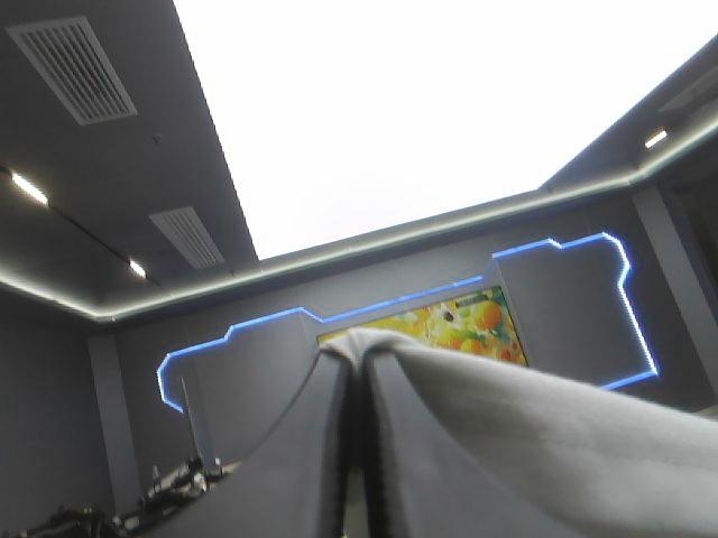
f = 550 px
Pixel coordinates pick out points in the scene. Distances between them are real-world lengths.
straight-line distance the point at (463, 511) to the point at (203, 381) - 261.6 cm.
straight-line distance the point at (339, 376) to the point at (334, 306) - 258.2 cm.
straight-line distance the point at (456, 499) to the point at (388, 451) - 1.5 cm.
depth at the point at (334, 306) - 266.5 cm.
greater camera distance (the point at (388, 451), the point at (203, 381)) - The point at (203, 381).
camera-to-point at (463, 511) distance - 6.3 cm.
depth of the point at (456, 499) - 6.6 cm.
